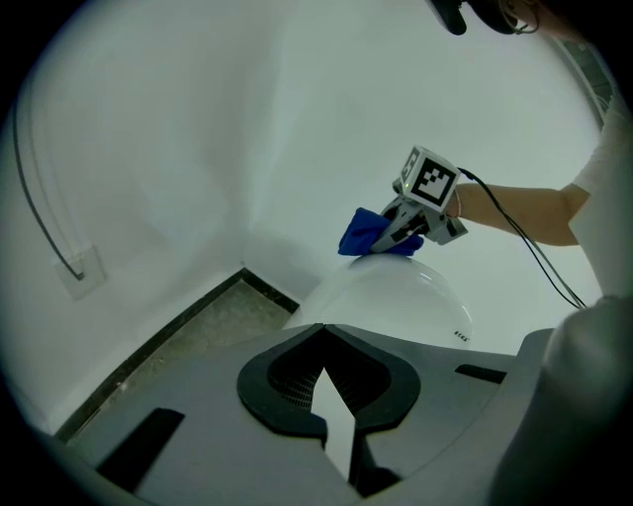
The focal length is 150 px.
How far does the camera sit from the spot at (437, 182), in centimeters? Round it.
The spot at (437, 182) sits about 16 cm away.
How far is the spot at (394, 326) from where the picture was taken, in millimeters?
Estimated at 257 mm.
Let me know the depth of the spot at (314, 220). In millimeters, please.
The depth is 577 mm.
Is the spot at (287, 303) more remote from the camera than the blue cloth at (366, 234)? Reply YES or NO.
YES.
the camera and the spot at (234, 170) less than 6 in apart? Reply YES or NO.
NO.
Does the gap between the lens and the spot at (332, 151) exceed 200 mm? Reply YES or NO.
YES.
